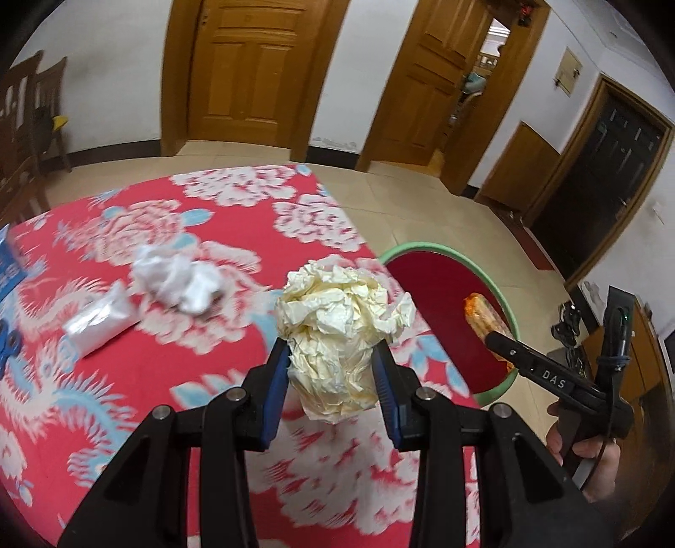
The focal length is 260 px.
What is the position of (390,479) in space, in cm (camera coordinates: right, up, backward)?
(4.1, -14.6, -14.4)

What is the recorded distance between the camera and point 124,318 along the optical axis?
15.2 cm

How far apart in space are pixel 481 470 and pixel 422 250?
1.139ft

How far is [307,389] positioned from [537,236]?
295.2 centimetres

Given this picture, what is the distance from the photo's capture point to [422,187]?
1833 millimetres

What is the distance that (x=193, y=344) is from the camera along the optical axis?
0.176 m

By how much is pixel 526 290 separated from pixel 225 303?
1785 millimetres

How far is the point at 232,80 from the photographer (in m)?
1.224

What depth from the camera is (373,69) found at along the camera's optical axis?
1.126 meters

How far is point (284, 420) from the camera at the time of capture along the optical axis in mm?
160

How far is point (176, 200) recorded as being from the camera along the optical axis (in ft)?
0.895

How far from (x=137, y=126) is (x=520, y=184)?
312.1 centimetres

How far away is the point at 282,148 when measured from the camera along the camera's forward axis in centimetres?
164.9

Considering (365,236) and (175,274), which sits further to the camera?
(365,236)

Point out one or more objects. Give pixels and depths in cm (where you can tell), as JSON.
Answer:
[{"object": "small clear bag", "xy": [101, 321]}, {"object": "white tissue", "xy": [177, 280], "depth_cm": 17.4}, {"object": "table", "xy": [203, 380], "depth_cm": 16.1}, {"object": "paper wad", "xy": [342, 333], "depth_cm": 10.3}]

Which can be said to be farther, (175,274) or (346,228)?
(346,228)

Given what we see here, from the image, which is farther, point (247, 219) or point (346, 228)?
point (346, 228)

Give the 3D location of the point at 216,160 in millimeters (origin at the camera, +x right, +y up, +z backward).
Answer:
(-737, 741, -1379)
